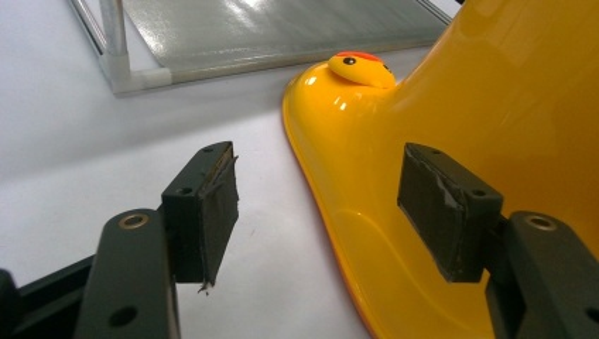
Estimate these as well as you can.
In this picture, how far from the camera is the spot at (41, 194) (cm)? 14.2
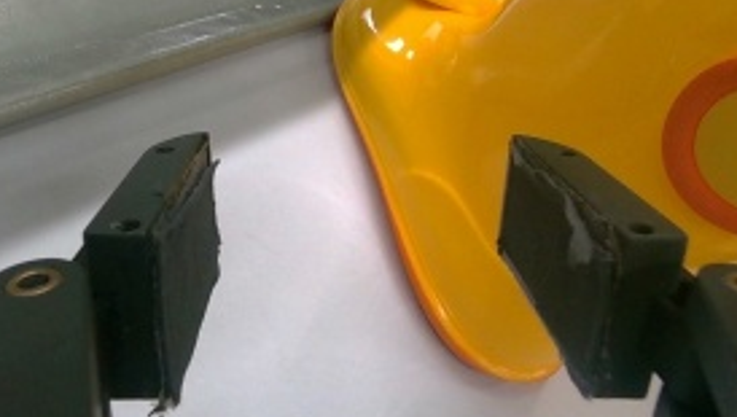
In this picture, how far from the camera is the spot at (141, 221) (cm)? 7.7
